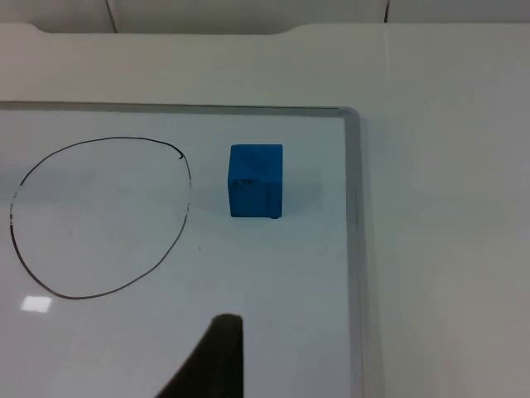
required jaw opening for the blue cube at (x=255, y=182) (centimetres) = 5
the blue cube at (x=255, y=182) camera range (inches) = 18
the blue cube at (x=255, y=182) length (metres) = 0.07
